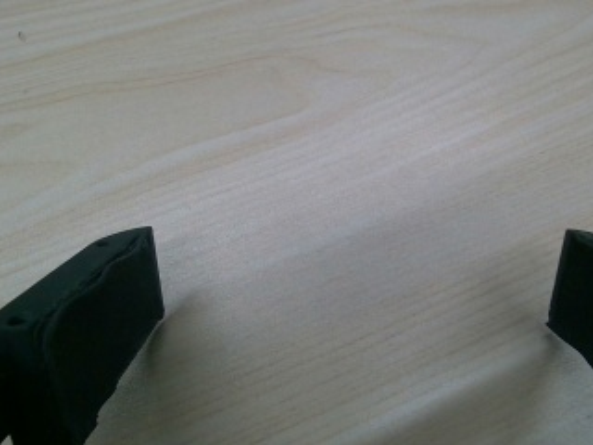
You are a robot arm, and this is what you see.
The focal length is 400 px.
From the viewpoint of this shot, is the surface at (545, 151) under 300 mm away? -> yes
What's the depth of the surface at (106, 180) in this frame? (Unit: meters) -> 0.126 m
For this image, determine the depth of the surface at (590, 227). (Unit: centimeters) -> 11.2 cm
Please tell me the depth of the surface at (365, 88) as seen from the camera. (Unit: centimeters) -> 13.9 cm
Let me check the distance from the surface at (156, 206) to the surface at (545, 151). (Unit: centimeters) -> 12.3 cm
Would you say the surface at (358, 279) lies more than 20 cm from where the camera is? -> no
